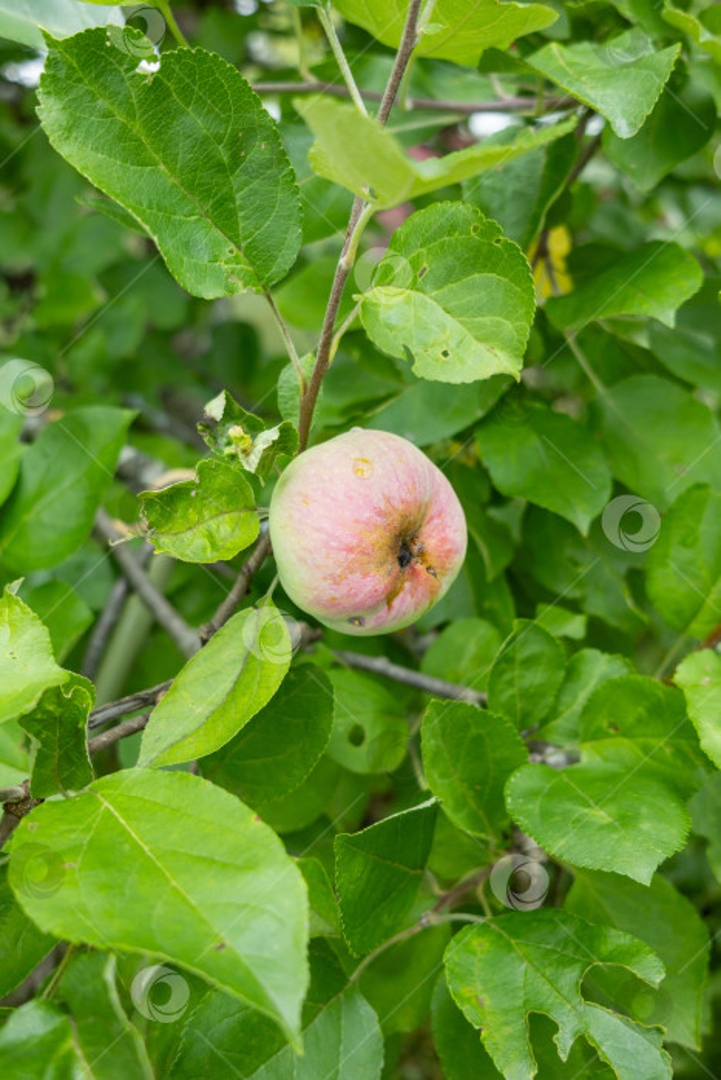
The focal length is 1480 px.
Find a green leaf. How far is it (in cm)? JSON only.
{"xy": [173, 883], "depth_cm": 39.4}
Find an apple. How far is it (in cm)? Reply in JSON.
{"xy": [366, 533], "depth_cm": 44.0}
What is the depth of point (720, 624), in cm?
53.7
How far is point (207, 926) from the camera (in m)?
0.38
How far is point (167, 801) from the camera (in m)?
0.42
